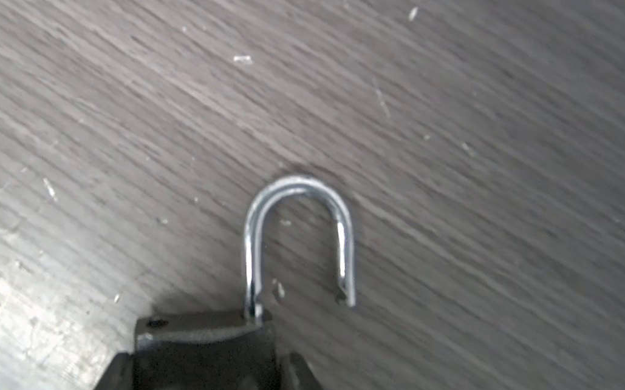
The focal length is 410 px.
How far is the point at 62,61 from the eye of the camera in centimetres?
8.7

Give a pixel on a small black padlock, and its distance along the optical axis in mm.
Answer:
[201,340], 88 mm

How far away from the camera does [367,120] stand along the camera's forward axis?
0.104 metres

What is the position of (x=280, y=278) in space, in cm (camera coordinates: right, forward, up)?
(-0.9, 10.4, -1.9)

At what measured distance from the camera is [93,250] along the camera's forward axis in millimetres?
94

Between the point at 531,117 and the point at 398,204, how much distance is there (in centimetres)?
3.7

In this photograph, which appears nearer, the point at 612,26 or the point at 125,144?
the point at 125,144

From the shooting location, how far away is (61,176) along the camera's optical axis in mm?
90

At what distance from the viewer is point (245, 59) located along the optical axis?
97 mm

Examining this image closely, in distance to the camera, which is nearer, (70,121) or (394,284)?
(70,121)

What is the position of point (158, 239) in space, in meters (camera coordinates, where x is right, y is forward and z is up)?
(-0.038, 0.097, -0.011)

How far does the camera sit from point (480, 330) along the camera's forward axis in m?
0.115

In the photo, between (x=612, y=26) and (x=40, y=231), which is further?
(x=612, y=26)

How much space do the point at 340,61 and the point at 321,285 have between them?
5.2 centimetres

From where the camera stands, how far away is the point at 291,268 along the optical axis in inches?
4.10

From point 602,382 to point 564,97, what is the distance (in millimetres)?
63

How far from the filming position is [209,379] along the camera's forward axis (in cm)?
8.8

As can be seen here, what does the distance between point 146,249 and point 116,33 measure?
51 mm
